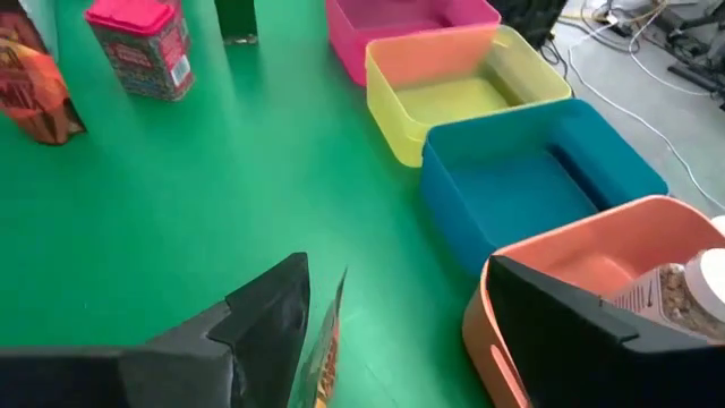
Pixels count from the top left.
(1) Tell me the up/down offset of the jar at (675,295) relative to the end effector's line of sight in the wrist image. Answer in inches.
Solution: down by 3.0 inches
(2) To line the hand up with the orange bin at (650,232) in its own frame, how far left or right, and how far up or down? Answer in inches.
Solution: right by 8.8 inches, then down by 2.8 inches
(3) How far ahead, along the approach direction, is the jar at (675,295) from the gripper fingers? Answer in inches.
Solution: 3.9 inches
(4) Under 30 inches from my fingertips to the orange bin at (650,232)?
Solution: yep
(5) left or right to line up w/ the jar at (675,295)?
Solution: right
